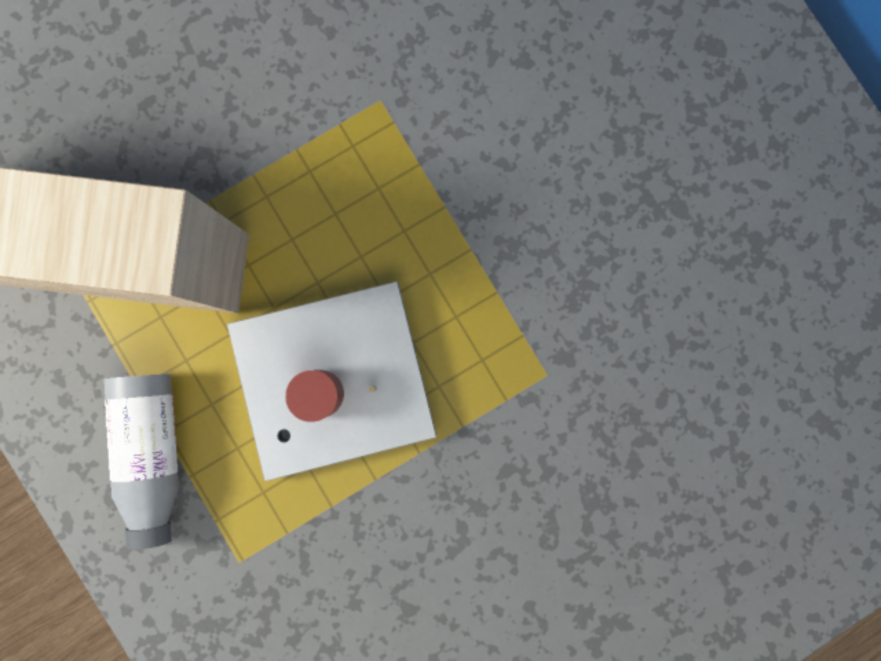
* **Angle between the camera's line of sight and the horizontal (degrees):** 87
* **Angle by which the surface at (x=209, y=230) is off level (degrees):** 90
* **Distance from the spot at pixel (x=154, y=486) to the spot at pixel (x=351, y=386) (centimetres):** 15
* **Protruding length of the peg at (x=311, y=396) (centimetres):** 4
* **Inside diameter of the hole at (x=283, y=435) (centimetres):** 1
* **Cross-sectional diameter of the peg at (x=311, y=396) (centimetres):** 4
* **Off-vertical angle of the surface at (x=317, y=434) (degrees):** 90
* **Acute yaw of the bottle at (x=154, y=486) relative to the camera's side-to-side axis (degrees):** 85
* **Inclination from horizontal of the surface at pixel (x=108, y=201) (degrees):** 0
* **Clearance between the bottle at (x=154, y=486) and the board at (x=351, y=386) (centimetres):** 5
